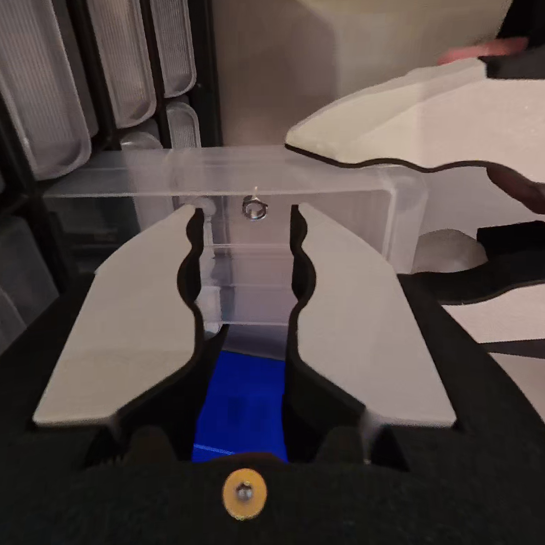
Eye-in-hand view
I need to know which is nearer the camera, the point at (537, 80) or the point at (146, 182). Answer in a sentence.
The point at (537, 80) and the point at (146, 182) differ in depth, and the closer of them is the point at (537, 80).
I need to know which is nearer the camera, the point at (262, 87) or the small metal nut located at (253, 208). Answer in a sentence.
The point at (262, 87) and the small metal nut located at (253, 208) differ in depth, and the closer of them is the small metal nut located at (253, 208).
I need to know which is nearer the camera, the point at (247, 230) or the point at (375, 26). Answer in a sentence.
The point at (247, 230) and the point at (375, 26) differ in depth, and the closer of them is the point at (247, 230).
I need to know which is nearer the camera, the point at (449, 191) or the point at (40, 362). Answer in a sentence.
The point at (449, 191) and the point at (40, 362) differ in depth, and the closer of them is the point at (40, 362).
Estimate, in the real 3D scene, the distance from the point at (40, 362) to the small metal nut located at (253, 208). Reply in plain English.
Straight-line distance, the point at (40, 362) to the small metal nut located at (253, 208): 8.3 centimetres.
